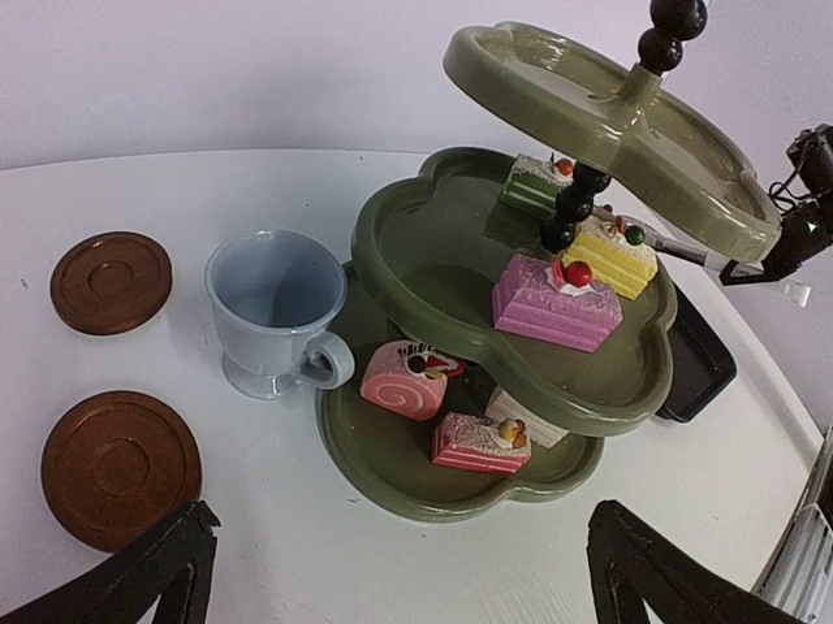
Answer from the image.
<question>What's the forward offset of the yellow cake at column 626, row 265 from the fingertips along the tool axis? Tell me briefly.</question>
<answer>About 194 mm, forward only.</answer>
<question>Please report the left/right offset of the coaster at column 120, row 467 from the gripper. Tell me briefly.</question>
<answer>180 mm left, roughly.</answer>
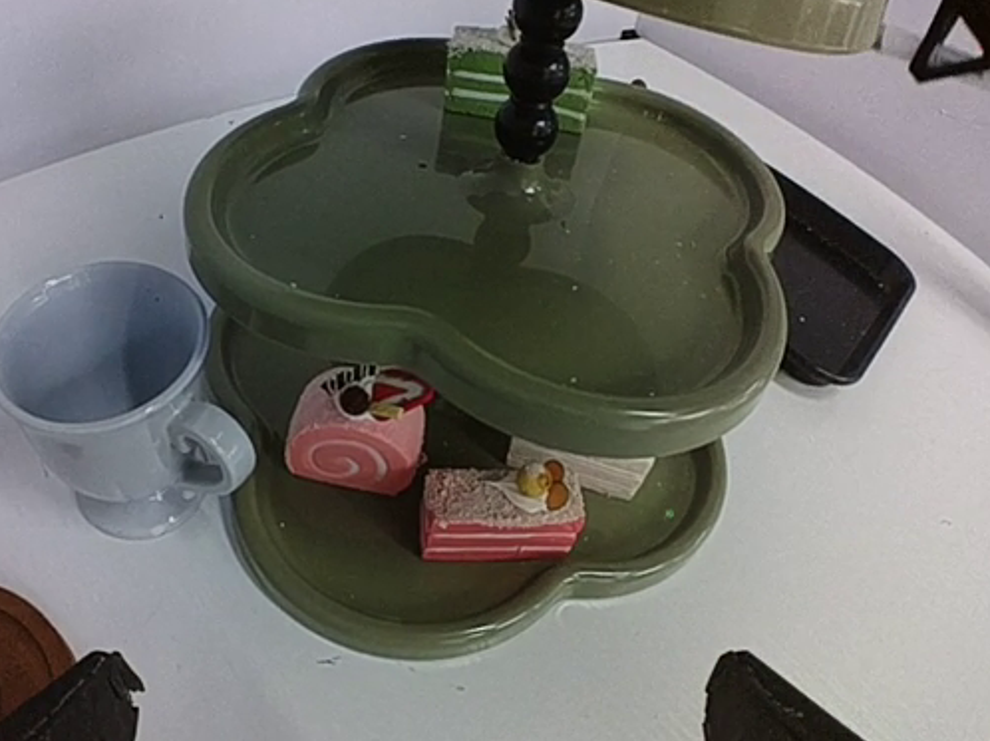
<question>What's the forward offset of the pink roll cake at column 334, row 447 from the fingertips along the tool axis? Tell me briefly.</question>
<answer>About 176 mm, forward only.</answer>
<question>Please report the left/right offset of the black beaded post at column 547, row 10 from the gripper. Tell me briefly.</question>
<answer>39 mm right, roughly.</answer>
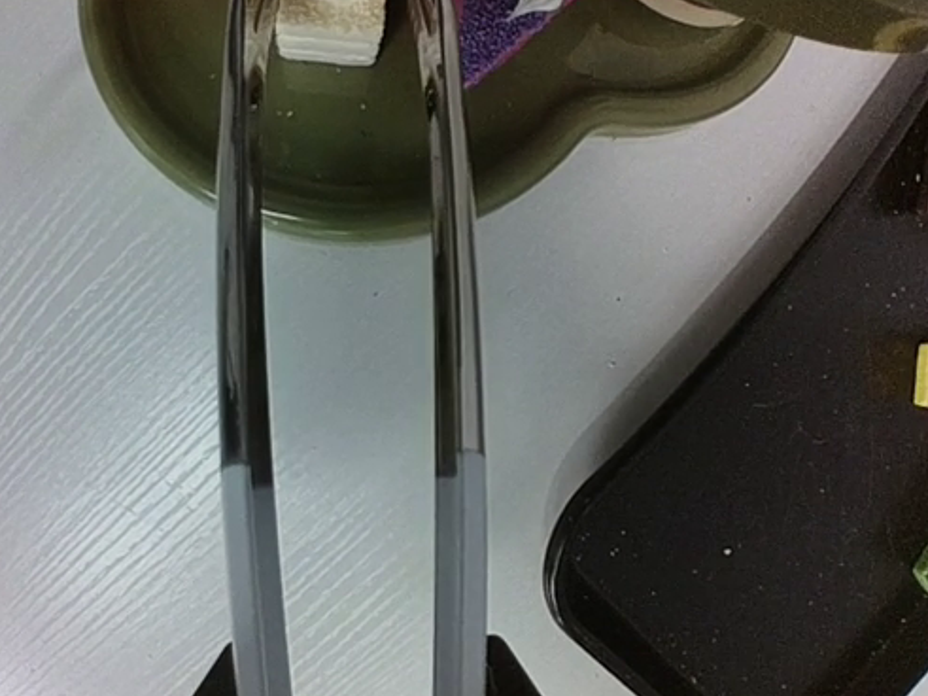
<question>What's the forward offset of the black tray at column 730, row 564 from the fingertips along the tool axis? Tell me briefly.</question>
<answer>About 92 mm, forward only.</answer>
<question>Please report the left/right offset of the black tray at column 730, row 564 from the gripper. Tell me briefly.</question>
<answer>141 mm right, roughly.</answer>
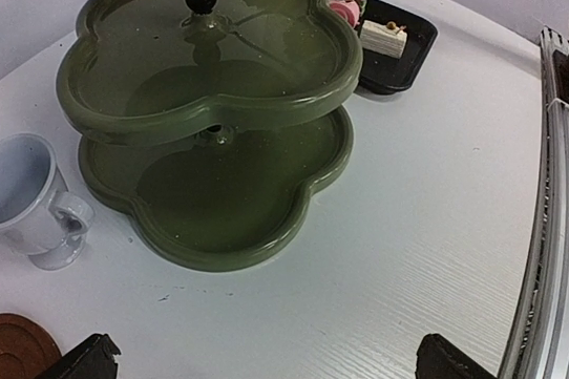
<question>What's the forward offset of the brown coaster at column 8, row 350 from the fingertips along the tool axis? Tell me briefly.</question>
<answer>About 69 mm, forward only.</answer>
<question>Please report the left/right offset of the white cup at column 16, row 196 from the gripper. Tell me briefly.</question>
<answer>218 mm left, roughly.</answer>
